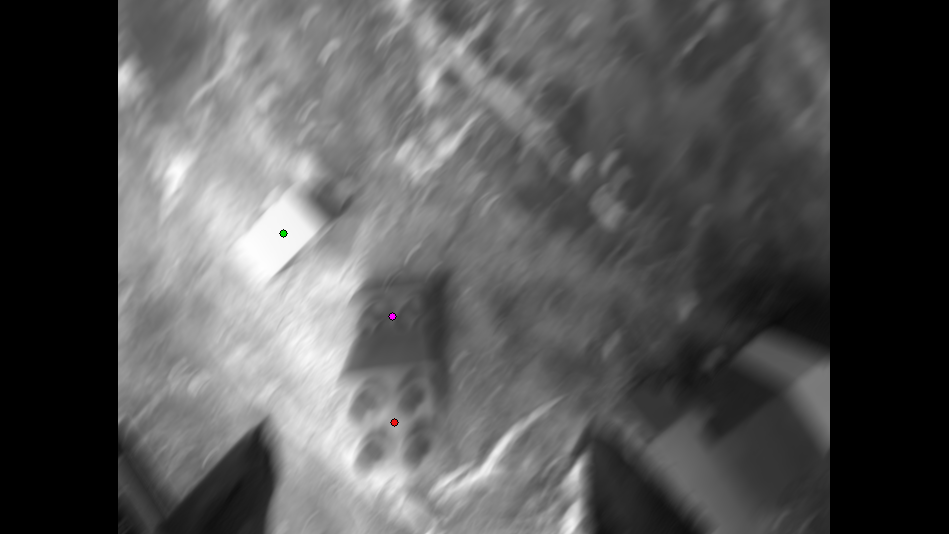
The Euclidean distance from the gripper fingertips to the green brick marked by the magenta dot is 8.4 cm.
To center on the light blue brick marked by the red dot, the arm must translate left.
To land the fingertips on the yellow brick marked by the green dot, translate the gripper 5.6 cm left, 0.5 cm up and 8.0 cm forward.
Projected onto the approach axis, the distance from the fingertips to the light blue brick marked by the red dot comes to 3.4 cm.
